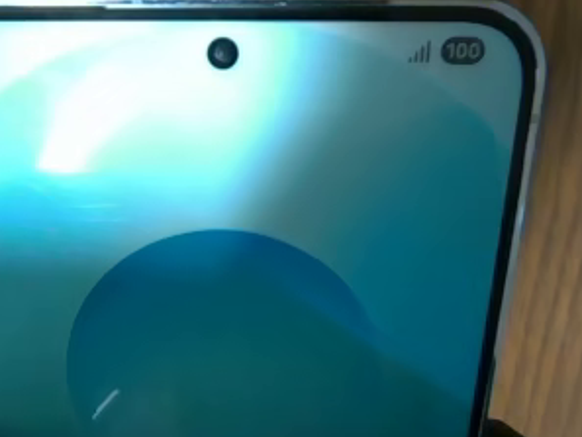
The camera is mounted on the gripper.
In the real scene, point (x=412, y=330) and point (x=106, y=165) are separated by 0.043 metres, point to point.
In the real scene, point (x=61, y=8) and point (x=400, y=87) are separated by 0.038 metres, point to point.
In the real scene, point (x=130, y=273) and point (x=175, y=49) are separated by 0.027 metres, point to point.
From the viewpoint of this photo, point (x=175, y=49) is 0.069 metres away.
